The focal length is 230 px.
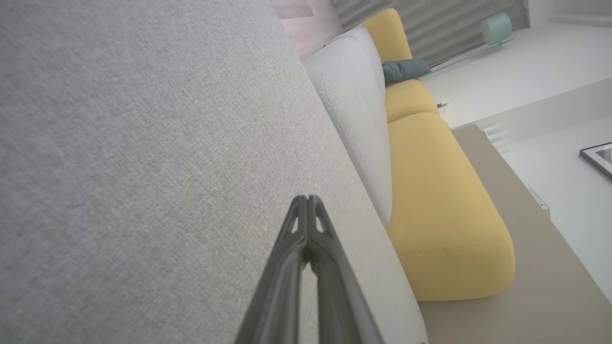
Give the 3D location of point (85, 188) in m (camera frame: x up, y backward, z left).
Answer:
(-0.003, -0.103, 0.100)

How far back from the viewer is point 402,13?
2.933m

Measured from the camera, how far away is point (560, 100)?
1528 mm

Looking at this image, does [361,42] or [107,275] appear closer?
[107,275]

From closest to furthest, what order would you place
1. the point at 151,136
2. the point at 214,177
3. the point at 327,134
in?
the point at 151,136, the point at 214,177, the point at 327,134

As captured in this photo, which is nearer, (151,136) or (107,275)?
(107,275)

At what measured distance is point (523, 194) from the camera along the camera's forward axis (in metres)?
1.055

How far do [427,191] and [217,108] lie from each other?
0.928 meters

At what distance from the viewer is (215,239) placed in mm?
149

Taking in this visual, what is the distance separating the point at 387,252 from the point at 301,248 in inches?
16.61

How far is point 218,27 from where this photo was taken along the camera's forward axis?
209mm

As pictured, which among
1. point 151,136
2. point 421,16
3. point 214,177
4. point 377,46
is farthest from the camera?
point 421,16

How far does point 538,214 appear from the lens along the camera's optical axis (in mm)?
951

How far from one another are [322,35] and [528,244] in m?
2.136

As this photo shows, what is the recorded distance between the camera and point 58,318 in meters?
0.087

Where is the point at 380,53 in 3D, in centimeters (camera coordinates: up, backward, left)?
(134.7, -241.2, -77.6)

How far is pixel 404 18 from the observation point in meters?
2.962

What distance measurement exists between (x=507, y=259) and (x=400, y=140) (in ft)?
2.675

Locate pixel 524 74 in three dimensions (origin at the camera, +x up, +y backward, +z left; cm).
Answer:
(93.0, -191.4, -188.1)

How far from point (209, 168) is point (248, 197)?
3.7 cm

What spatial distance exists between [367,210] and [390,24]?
8.602ft

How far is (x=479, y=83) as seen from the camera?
2142 mm

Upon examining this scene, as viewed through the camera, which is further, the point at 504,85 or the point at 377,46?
the point at 377,46
